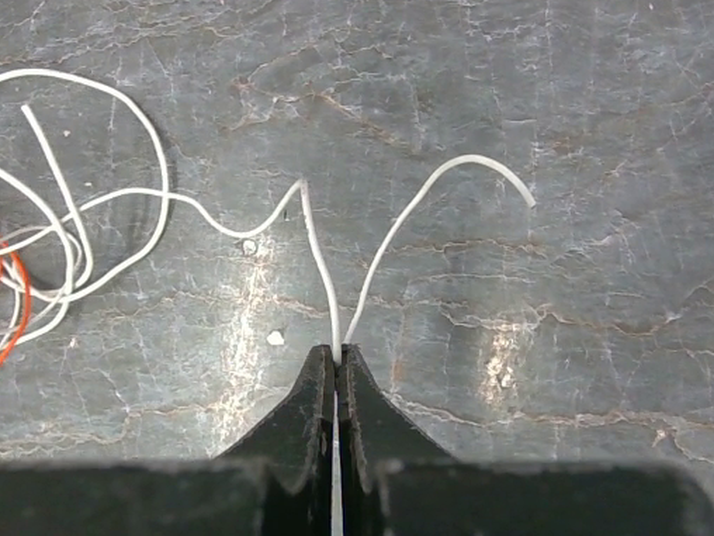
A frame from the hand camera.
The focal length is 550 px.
pixel (309,161) depth: 0.23 m
Euclidean pixel (342,66)–pixel (426,313): 0.11 m
pixel (125,125) depth: 0.25 m
pixel (426,313) depth from viewpoint: 0.22 m
3D distance between pixel (211,152) and pixel (309,161): 0.04 m
lens-to-pixel (586,290) distance: 0.21 m
pixel (211,152) camera range: 0.24 m
